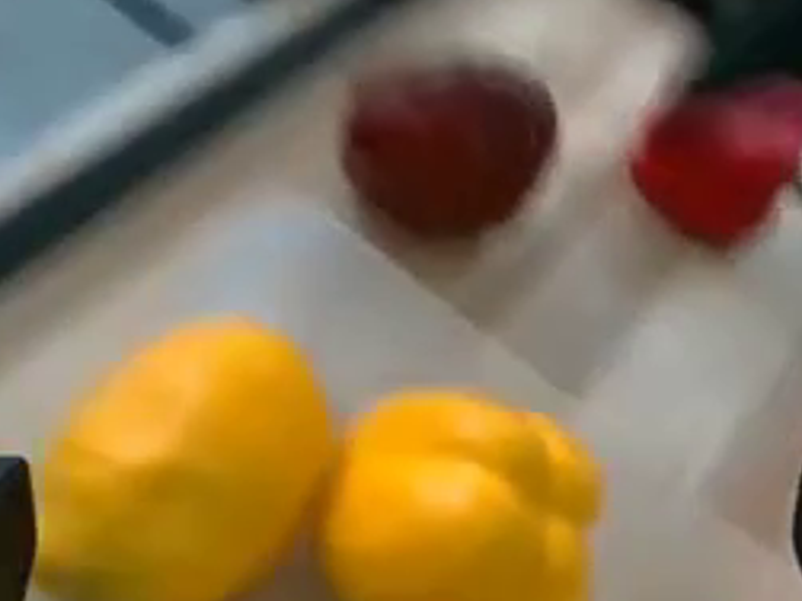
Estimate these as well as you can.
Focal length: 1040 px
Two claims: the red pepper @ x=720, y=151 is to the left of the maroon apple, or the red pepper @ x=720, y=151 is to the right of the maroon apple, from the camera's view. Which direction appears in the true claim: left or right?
right
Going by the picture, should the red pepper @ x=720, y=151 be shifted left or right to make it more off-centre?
right
